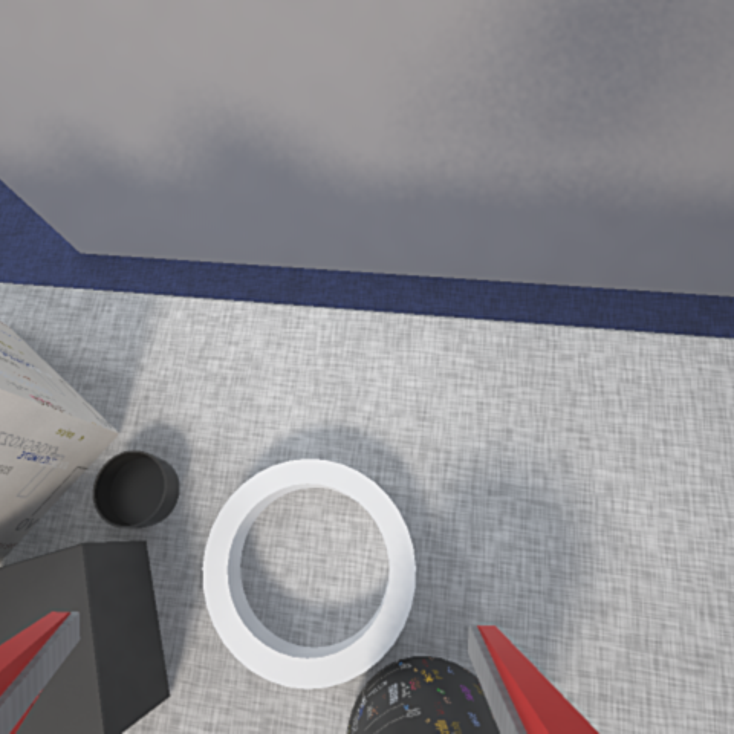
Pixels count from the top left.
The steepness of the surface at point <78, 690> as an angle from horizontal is 0 degrees.
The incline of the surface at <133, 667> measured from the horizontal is 90 degrees.
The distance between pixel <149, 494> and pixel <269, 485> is 72 mm.
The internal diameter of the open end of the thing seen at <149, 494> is 37 mm.
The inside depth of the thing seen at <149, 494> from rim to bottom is 15 mm.
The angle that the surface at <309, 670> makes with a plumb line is 90 degrees.
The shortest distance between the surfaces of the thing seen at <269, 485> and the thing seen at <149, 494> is 30 mm.
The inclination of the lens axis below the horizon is 73 degrees.
